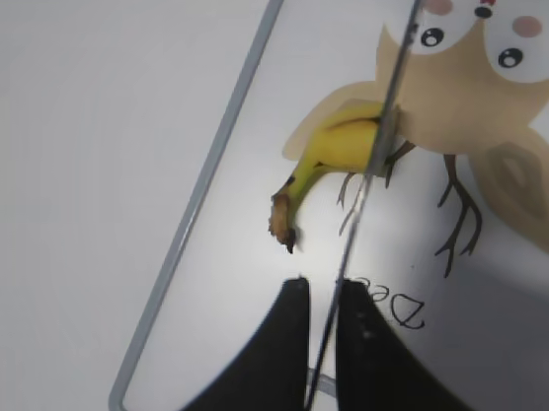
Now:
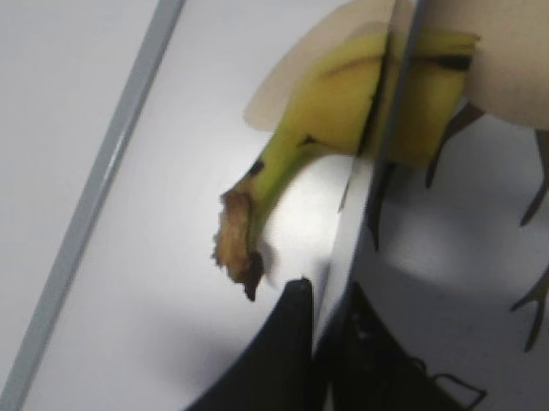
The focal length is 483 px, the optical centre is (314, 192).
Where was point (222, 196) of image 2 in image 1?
[272, 197]
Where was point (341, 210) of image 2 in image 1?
[338, 201]
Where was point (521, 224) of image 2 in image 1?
[438, 206]
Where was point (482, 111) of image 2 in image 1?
[414, 145]
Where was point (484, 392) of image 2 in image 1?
[422, 303]
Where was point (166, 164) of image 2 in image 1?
[241, 178]
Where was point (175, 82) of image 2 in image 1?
[247, 132]
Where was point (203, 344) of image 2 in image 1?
[261, 280]
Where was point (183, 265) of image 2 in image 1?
[249, 235]
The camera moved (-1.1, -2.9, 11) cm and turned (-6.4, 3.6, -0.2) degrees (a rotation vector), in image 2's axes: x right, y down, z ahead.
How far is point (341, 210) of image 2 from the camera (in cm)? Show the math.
In image 1: (338, 201)
Lens distortion: small
Without the rotation = (338, 201) rotated by (6.4, -3.6, 0.2) degrees = (308, 147)
Disparity in y = 147 - 210 = -63 px
Pixels from centre = 147 - 192 = -45 px
Depth = (focal length * move down - pixels from centre * move ahead) / disparity = (483 * (-2.9) - (-45) * 11) / (-63) = (-1400.7 - (-495)) / (-63) = -905.7 / (-63) = 14.4 cm
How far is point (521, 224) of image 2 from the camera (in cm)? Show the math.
In image 1: (438, 206)
Lens distortion: small
Without the rotation = (438, 206) rotated by (6.4, -3.6, 0.2) degrees = (406, 152)
Disparity in x = 406 - 521 = -115 px
Pixels from centre = 406 - 314 = 92 px
Depth = (focal length * move right - pixels from centre * move ahead) / disparity = (483 * (-1.1) - 92 * 11) / (-115) = (-531.3 - 1012) / (-115) = -1543.3 / (-115) = 13.4 cm
